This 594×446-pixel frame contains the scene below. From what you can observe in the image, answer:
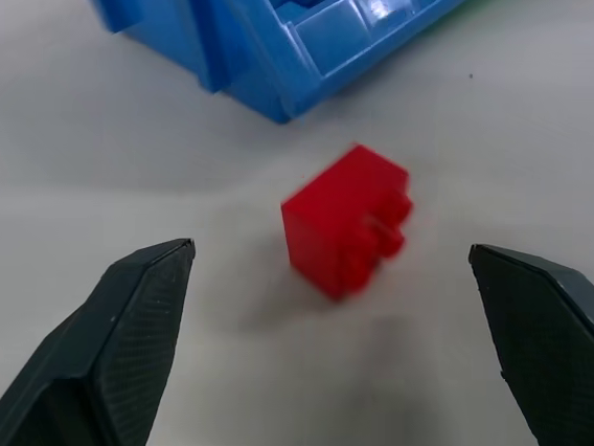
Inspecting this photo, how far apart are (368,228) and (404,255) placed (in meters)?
0.022

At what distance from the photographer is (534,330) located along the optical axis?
7.3cm

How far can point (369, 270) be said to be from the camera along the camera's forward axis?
126 millimetres

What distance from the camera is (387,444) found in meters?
0.092

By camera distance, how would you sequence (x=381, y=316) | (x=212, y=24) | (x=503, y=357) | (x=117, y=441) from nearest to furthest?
(x=117, y=441) → (x=503, y=357) → (x=381, y=316) → (x=212, y=24)

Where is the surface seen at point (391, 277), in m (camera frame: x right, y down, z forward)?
(0.029, 0.017, 0.124)

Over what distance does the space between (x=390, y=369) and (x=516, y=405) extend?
2.9 cm

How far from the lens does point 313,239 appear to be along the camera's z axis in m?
0.113

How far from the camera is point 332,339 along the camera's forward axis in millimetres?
114

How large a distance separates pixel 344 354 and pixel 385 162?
0.182 feet

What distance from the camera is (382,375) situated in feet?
0.341

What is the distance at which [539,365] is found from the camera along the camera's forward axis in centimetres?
7.1

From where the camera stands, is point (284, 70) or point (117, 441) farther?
point (284, 70)

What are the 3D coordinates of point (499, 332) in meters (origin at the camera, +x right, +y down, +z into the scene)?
(0.042, 0.023, 0.084)

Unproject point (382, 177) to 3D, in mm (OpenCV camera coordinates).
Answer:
(24, -13, 117)

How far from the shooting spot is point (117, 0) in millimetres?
218

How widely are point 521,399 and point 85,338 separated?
3.01 inches

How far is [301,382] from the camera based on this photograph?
106 mm

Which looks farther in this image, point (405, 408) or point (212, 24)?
point (212, 24)

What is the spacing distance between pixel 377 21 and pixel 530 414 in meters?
0.129

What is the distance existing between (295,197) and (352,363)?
0.157 feet

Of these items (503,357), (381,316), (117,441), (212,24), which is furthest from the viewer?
(212,24)
